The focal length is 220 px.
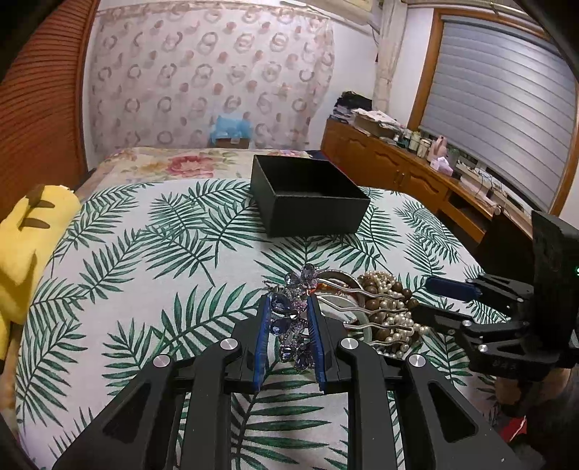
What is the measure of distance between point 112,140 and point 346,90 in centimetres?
235.8

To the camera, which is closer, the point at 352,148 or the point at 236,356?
the point at 236,356

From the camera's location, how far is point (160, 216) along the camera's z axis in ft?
0.819

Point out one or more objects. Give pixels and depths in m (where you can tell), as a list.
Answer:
- yellow plush (33, 235)
- open black box (308, 195)
- cluttered wooden sideboard (398, 174): 1.387 m
- round table (145, 253): 0.201 m
- blue-jewelled hair comb (290, 322): 0.120 m

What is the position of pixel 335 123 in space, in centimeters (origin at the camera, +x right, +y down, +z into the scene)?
(46.6, -122.9, 194.8)

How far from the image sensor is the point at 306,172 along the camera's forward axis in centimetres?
34.4

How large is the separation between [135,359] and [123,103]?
2.167m

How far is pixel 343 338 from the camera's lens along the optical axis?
8.1cm

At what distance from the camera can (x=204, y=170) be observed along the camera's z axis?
101.8 centimetres

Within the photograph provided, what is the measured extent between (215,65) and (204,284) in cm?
205.2

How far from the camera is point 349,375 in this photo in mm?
67

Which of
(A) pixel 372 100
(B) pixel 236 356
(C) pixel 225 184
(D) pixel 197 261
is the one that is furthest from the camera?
(A) pixel 372 100

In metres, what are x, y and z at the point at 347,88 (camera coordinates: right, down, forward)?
(0.609, -1.645, 1.831)

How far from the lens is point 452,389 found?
46mm

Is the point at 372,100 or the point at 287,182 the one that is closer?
the point at 287,182

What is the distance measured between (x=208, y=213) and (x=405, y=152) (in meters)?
1.663

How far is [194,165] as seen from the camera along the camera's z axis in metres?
1.049

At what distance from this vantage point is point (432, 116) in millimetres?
1389
